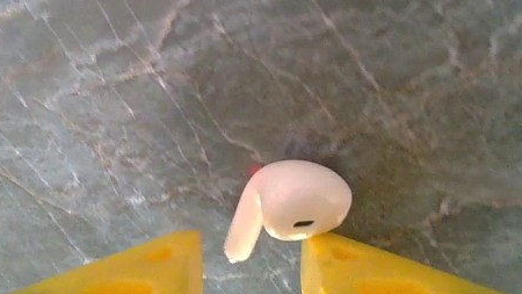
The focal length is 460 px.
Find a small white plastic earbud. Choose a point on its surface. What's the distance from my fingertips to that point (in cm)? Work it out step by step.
Where the fingertips would meet: at (252, 250), depth ≈ 9.3 cm
Small white plastic earbud: at (296, 199), depth ≈ 8.3 cm
Forward = object depth - fingertip depth = 8.3 - 9.3 = -1.0 cm
Right of the fingertips ≈ 0.8 cm
Down from the fingertips ≈ -1.3 cm
Total distance = √(forward² + right² + down²) = √((-1.0)² + 0.8² + (-1.3)²) = 1.8 cm
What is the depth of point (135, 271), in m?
0.072
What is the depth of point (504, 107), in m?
0.067
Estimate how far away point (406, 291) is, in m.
0.070
